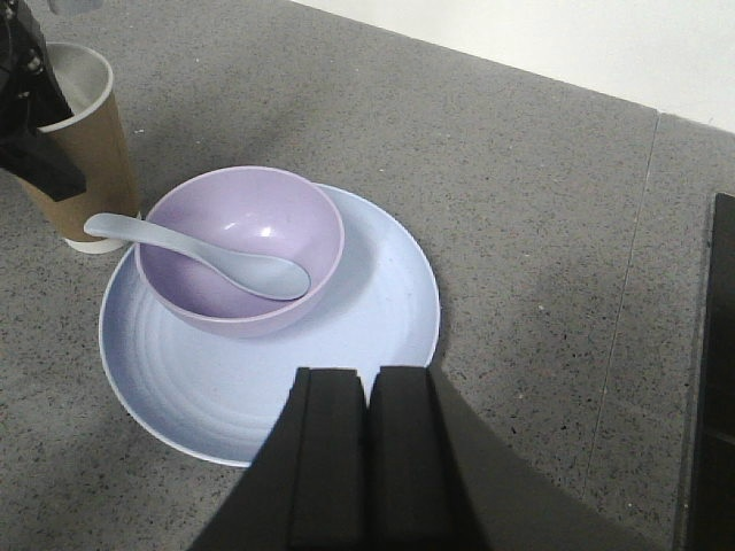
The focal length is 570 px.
camera distance: the point at (175, 459) less than the point at (617, 79)? Return a boolean.
Answer:
true
Give me the depth of the point at (672, 507).
Answer:
around 34.4 centimeters
Farther one, the point at (628, 526) or the point at (637, 49)?
Answer:
the point at (637, 49)
Depth to the point at (252, 315), please.
Answer:
around 39.2 centimeters
distance camera the point at (335, 69)
Answer:
around 59.9 centimeters
